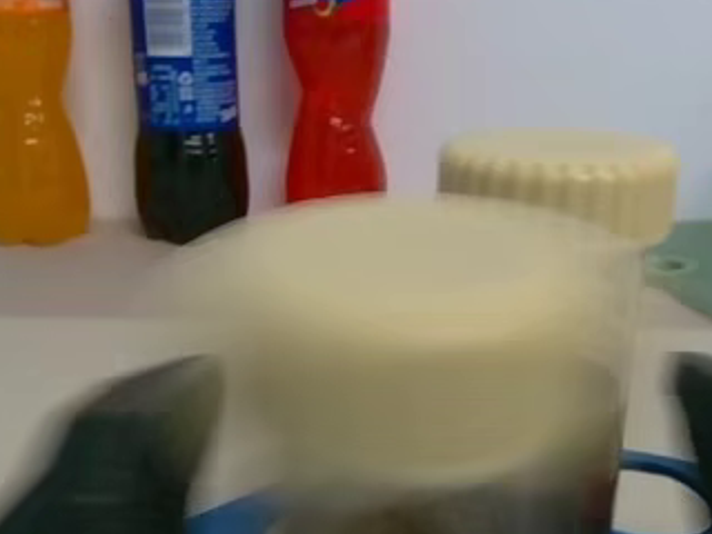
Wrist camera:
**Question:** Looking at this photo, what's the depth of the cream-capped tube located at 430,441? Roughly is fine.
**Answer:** ~8 centimetres

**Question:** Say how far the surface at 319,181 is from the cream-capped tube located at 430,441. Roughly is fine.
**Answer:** ~46 centimetres

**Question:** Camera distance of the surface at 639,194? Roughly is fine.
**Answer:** ~12 centimetres

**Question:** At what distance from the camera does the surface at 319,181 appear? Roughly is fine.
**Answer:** ~53 centimetres

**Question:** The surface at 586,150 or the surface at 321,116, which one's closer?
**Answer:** The surface at 586,150

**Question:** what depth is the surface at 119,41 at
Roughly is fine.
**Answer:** ~54 centimetres

